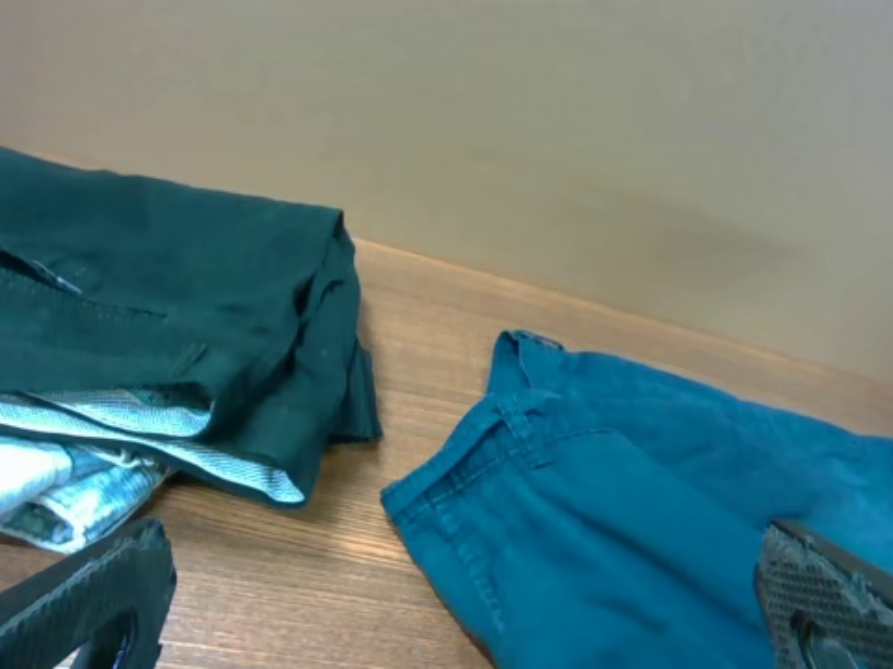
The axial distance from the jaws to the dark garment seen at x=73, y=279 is 21.7 centimeters.
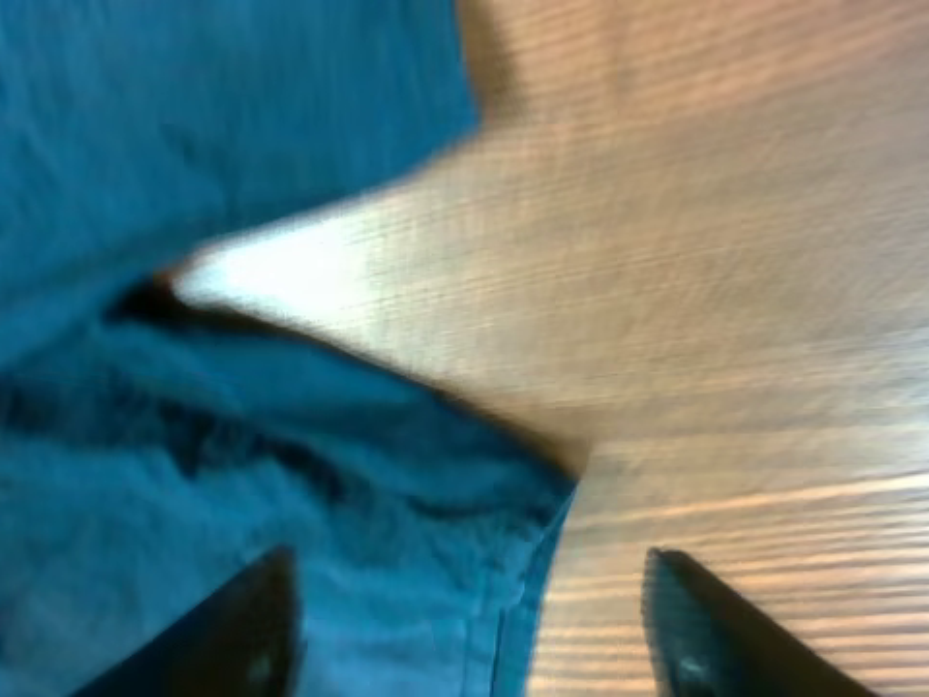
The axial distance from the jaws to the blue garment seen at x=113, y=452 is 12.1 centimeters.
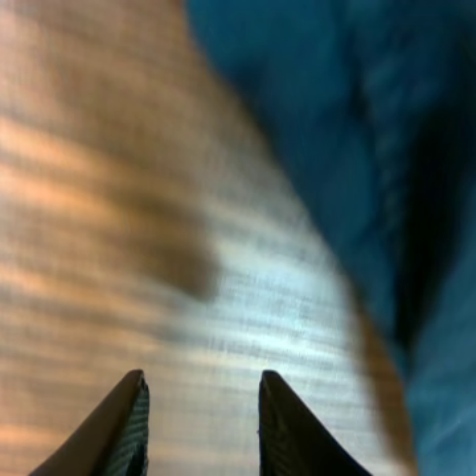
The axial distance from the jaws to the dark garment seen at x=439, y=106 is 2.2 centimeters.
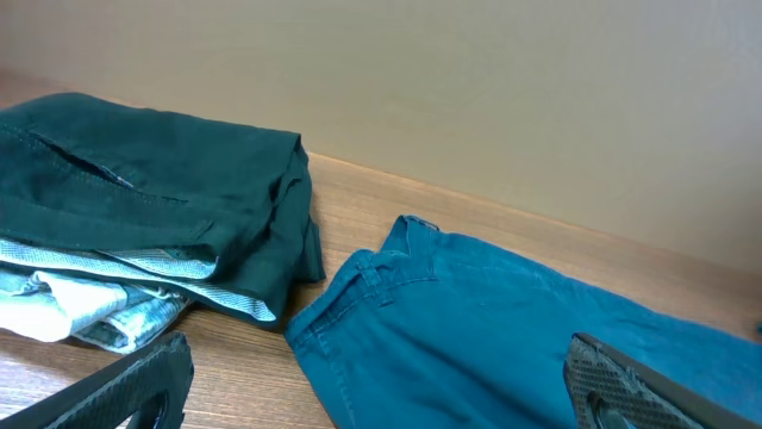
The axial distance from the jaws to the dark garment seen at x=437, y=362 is 16.2 centimeters.
